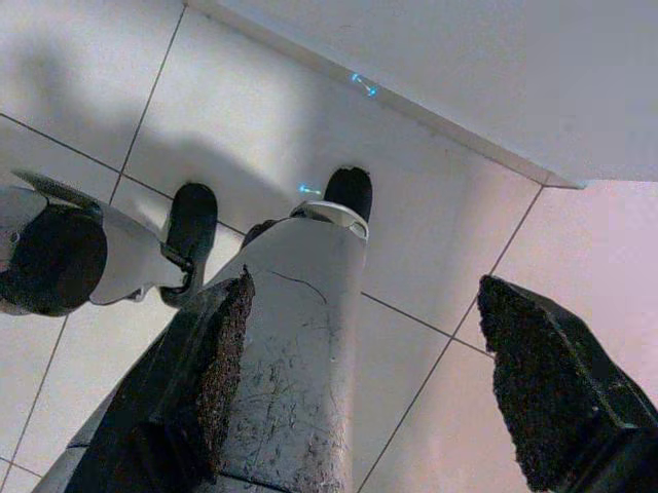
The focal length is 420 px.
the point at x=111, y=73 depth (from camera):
604 mm.
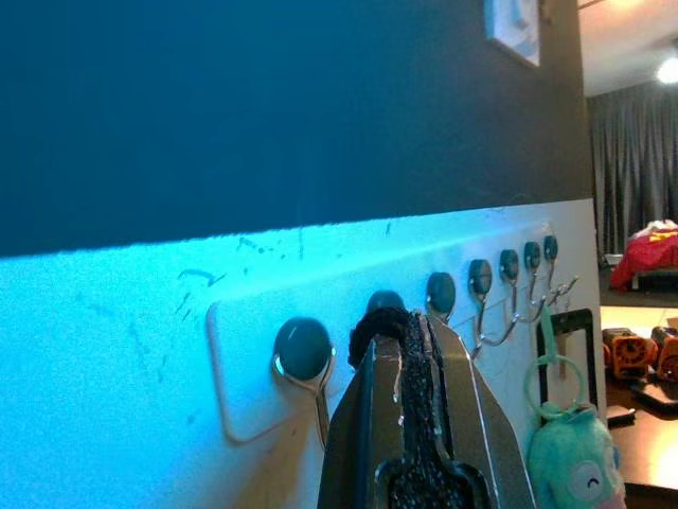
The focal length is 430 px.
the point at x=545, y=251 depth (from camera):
307 mm.
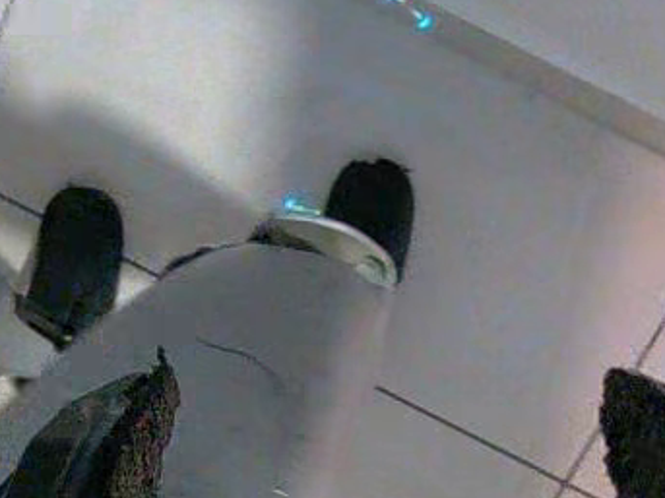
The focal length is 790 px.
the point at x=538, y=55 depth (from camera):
531 mm.
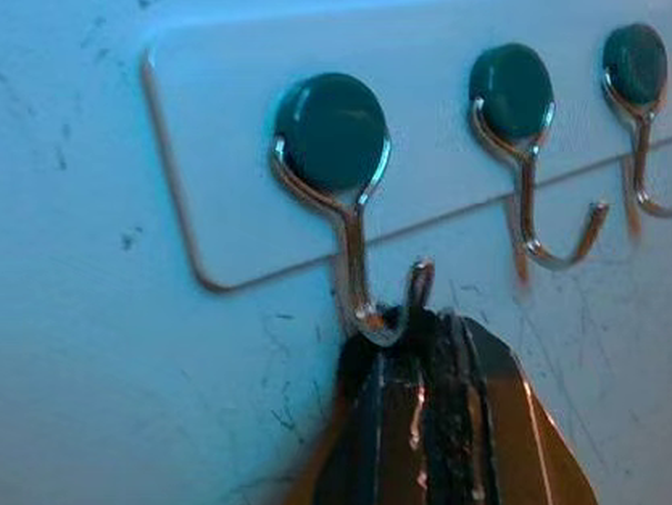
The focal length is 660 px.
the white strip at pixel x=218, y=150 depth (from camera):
94 mm.
